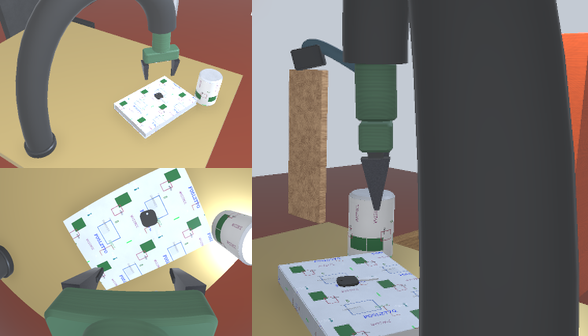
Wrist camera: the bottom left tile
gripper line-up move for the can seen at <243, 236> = right 14.8 centimetres, then up 2.9 centimetres
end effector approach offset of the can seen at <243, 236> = 3.6 centimetres
